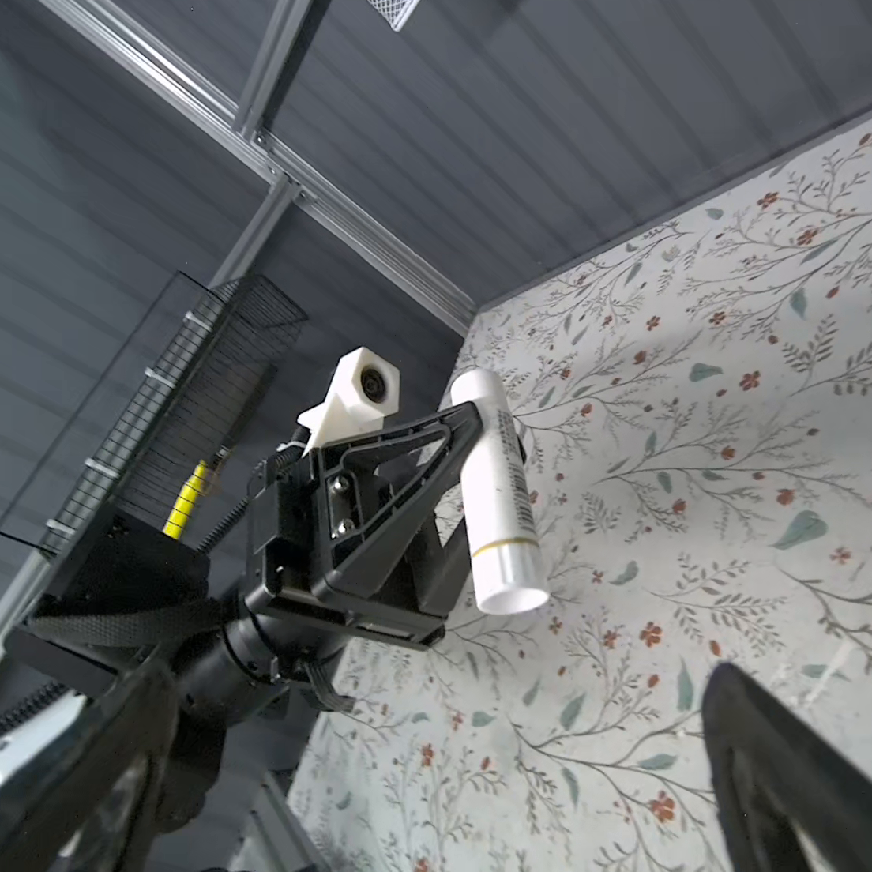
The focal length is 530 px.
Q1. How far the fingers are from the white glue stick at (495, 495), in metres?
A1. 0.100 m

